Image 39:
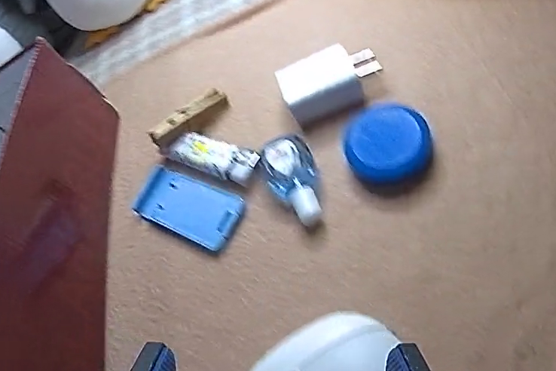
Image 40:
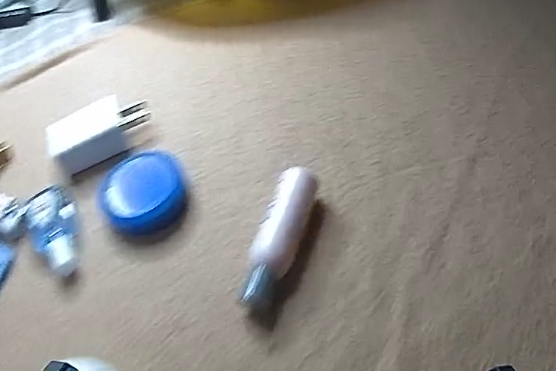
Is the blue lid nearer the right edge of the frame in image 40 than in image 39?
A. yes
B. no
B.

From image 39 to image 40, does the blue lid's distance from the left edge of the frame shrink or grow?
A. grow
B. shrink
B.

